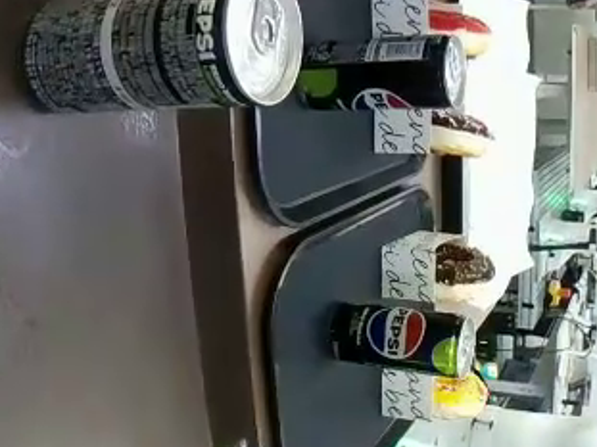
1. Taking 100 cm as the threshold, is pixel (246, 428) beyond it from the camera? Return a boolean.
False
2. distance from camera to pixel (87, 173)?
Measured from the camera, pixel (87, 173) is 32.7 cm away.
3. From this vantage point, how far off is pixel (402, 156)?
Pixel (402, 156) sits 67.9 cm from the camera.
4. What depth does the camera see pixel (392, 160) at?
Relative to the camera, pixel (392, 160) sits at a depth of 66.1 cm.
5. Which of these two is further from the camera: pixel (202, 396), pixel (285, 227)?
Seen from the camera, of pixel (202, 396) and pixel (285, 227) the further one is pixel (285, 227).
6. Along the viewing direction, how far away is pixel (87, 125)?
The z-distance from the camera to pixel (87, 125) is 32.6 cm.
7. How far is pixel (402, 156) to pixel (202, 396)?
The real-world distance between pixel (402, 156) and pixel (202, 396) is approximately 35.3 cm.
